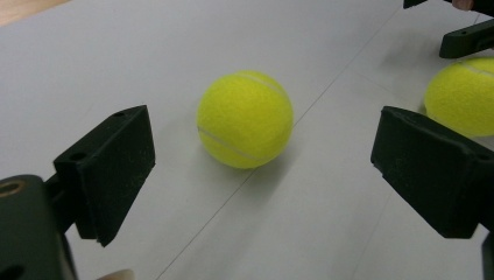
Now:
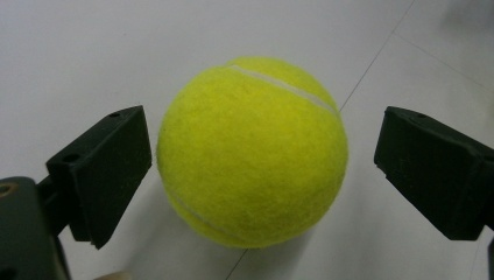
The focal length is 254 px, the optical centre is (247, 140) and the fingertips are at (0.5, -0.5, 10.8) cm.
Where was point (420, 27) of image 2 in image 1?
[366, 64]
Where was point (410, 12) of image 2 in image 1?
[360, 55]
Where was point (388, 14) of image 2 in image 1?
[344, 56]
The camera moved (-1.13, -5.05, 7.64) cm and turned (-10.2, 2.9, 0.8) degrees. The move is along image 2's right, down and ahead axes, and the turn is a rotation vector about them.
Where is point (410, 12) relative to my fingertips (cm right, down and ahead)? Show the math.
In image 1: (360, 55)
Lens distortion: small
With the camera's turn undone = (360, 55) rotated by (10.2, -2.9, -0.8) degrees = (352, 2)
Shift in x = 352 − 410 = -58 px
Pixels from centre = 352 − 247 = 105 px
Depth = (focal length × move right − pixels from centre × move ahead) ÷ shift = (254 × (-1.13) − 105 × 7.64) ÷ (-58) = (-287.02 − 802.2) ÷ (-58) = -1089.22 ÷ (-58) = 18.8 cm
Right of the camera ≈ 12.3 cm
Down from the camera ≈ -9.6 cm
Offset = (right, down, depth) − fingertips = (12.3, -9.6, 18.8) − (0.5, -0.5, 10.8) = (11.8, -9.1, 8.0) cm
Between the fingers? no
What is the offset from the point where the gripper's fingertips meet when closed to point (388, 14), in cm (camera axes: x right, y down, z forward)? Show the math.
In image 1: (344, 56)
Lens distortion: small
With the camera's turn undone = (344, 56) rotated by (10.2, -2.9, -0.8) degrees = (335, 3)
Shift in x = 335 − 388 = -53 px
Pixels from centre = 335 − 247 = 88 px
Depth = (focal length × move right − pixels from centre × move ahead) ÷ shift = (254 × (-1.13) − 88 × 7.64) ÷ (-53) = (-287.02 − 672.32) ÷ (-53) = -959.34 ÷ (-53) = 18.1 cm
Right of the camera ≈ 10.2 cm
Down from the camera ≈ -9.1 cm
Offset = (right, down, depth) − fingertips = (10.2, -9.1, 18.1) − (0.5, -0.5, 10.8) = (9.7, -8.6, 7.3) cm
Between the fingers? no
